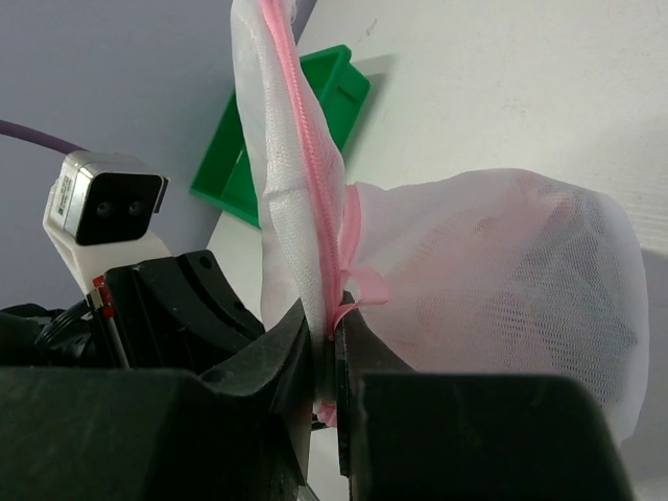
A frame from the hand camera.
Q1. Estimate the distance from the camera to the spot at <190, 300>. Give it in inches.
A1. 8

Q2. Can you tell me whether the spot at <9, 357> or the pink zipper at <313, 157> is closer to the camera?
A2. pink zipper at <313, 157>

